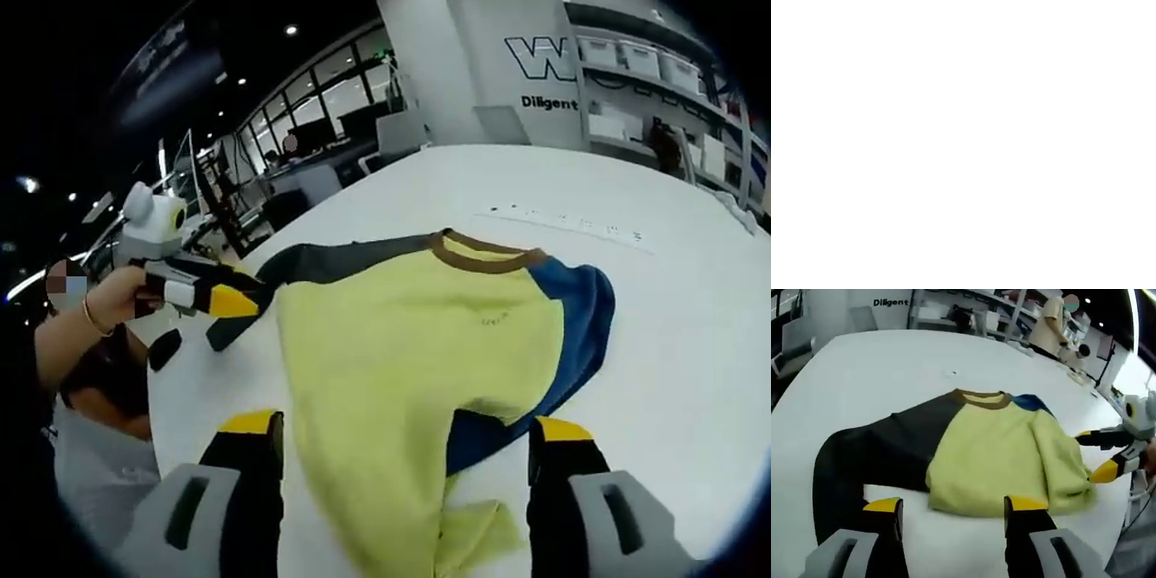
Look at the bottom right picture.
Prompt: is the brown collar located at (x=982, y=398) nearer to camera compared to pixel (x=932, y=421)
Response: no

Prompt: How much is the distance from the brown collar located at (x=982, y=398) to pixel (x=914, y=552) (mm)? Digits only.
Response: 291

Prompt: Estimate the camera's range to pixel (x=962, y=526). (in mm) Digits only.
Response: 147

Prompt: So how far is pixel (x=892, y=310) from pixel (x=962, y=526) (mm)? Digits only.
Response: 2559

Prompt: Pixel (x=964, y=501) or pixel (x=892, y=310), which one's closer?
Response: pixel (x=964, y=501)

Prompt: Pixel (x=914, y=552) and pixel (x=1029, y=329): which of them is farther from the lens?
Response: pixel (x=1029, y=329)

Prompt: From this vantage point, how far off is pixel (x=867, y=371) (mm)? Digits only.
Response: 301

